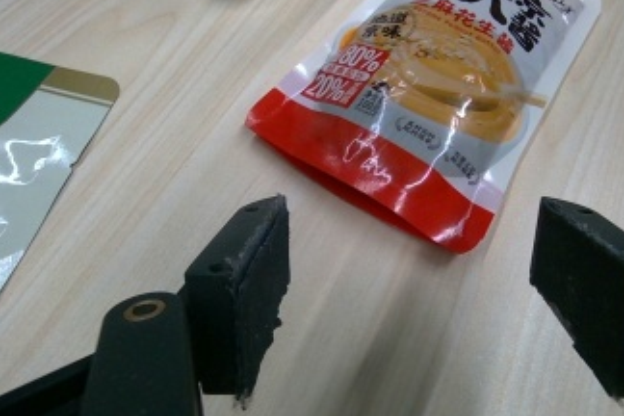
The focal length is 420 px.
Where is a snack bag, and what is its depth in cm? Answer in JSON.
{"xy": [401, 116], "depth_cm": 14.4}
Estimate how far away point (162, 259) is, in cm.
13.4
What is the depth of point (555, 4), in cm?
19.1
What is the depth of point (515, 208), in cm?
15.5
